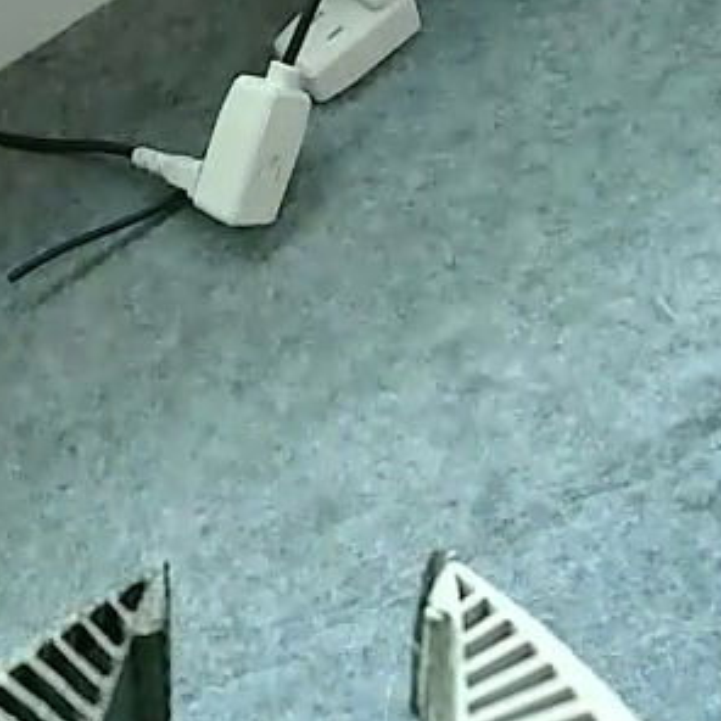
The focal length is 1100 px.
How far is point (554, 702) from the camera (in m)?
0.10
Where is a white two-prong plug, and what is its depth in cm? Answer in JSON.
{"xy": [239, 179], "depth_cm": 38.6}
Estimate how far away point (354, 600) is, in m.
0.34
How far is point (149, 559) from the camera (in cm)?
37.7
